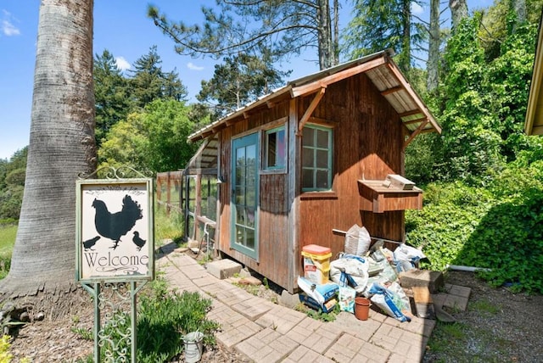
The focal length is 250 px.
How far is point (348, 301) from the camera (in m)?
3.307
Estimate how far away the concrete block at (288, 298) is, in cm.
349.6
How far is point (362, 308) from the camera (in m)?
3.090
